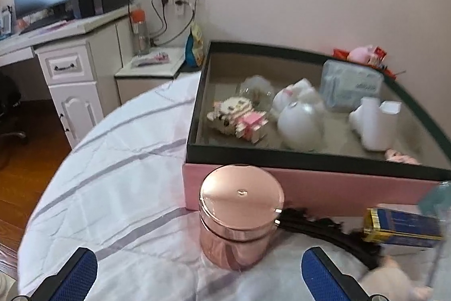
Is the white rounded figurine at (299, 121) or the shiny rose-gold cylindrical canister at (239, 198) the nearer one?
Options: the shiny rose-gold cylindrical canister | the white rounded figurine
the shiny rose-gold cylindrical canister
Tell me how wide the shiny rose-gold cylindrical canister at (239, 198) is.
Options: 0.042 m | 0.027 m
0.042 m
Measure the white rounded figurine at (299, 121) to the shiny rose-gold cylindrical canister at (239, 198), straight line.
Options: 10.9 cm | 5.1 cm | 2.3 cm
10.9 cm
